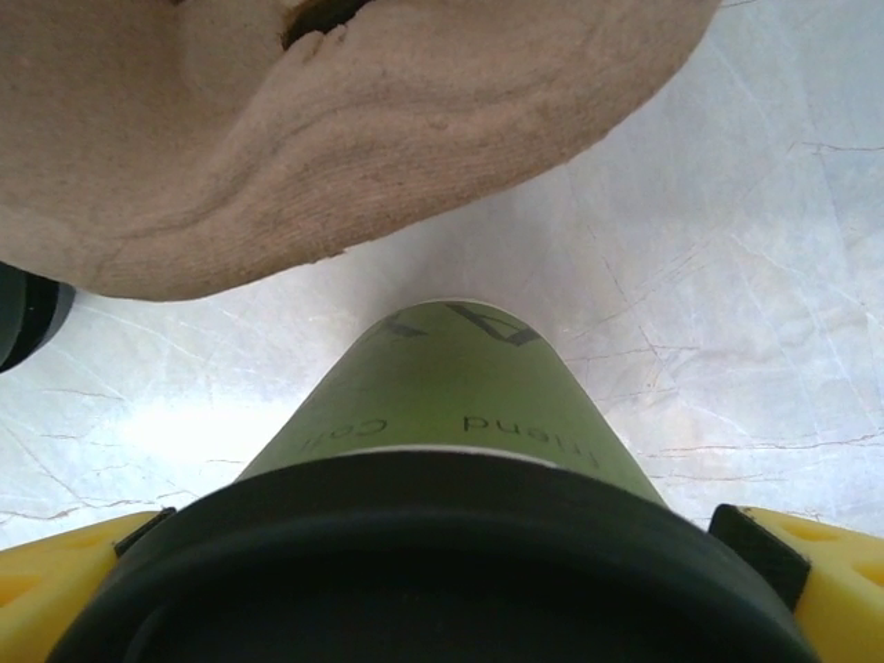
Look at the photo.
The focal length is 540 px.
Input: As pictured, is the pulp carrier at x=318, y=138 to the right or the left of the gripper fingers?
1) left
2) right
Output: 1) left
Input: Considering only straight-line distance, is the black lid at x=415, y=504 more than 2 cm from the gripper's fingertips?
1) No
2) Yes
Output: 2) Yes
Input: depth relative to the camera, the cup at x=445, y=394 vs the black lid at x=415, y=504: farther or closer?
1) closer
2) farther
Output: 2) farther
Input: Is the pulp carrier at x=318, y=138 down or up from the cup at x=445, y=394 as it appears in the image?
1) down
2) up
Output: 2) up
